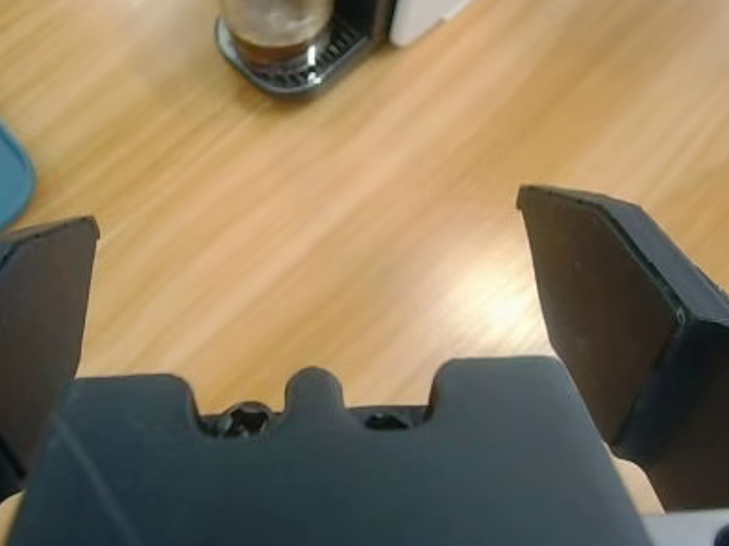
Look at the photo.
How far does the surface at column 539, row 104 lie from the point of view of this shot? (Unit: inches) Answer in a sentence.
=> The surface at column 539, row 104 is at a depth of 14.9 in.
Find the depth of the surface at column 676, row 210. (Unit: inches) Answer in a sentence.
=> The depth of the surface at column 676, row 210 is 14.5 in.
The surface at column 652, row 143 to the surface at column 676, row 210, how far? (Unit: inches) Answer in a sentence.
=> Measured point to point, the surface at column 652, row 143 and the surface at column 676, row 210 are 1.9 in apart.
